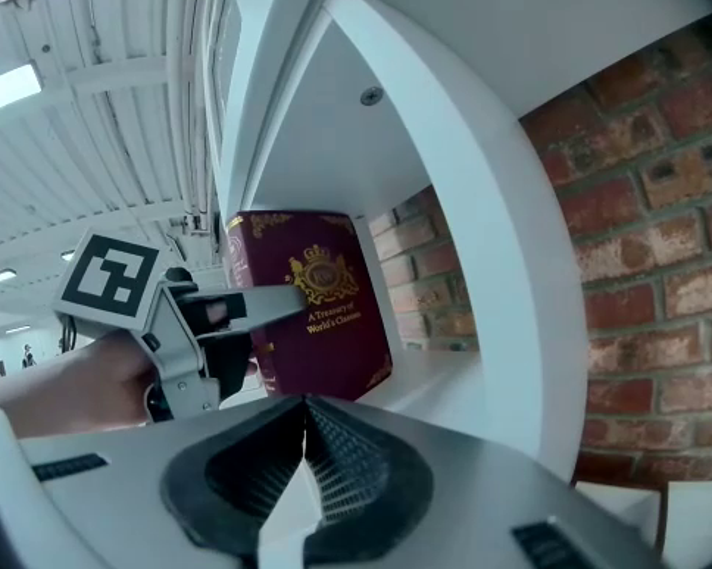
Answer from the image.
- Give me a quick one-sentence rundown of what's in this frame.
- A hand-held gripper with a square black-and-white marker is at a dark red book standing in a white shelf unit, with a brick wall to the right and another gripper's jaws in the foreground.
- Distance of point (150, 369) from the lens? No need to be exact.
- approximately 4 inches
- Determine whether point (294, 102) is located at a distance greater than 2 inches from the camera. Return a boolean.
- true
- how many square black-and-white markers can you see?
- One
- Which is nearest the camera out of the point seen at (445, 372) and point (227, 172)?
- point (227, 172)
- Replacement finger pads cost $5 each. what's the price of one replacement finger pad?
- $5
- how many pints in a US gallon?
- 8 pints
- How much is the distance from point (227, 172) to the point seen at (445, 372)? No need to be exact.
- approximately 13 inches
